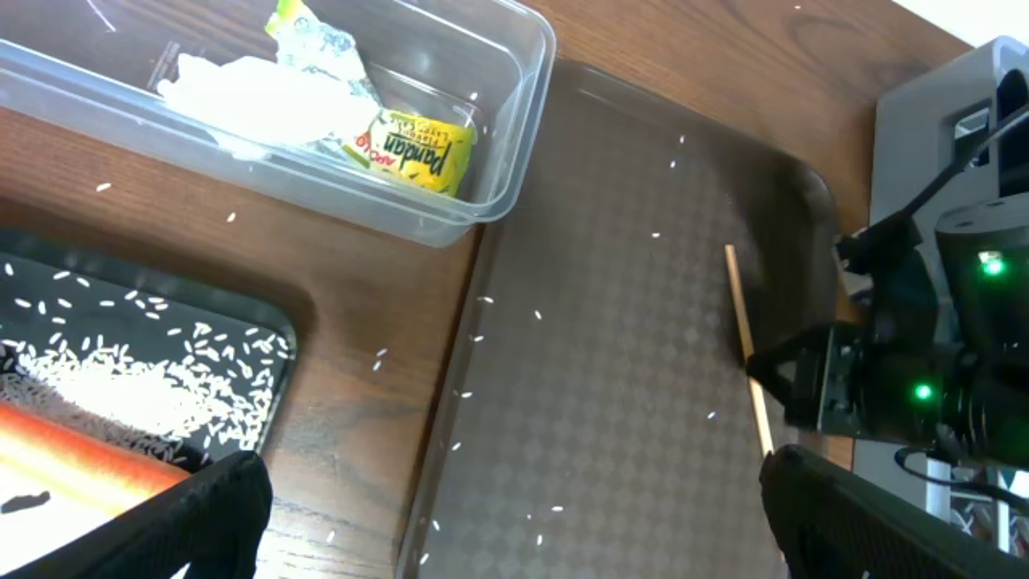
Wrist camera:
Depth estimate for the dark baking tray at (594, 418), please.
The camera is 35.8 centimetres from the dark baking tray at (594, 418).
